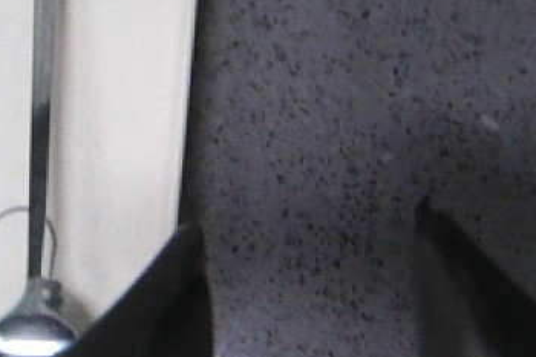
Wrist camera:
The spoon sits 15.4 centimetres from the gripper's fingertips.
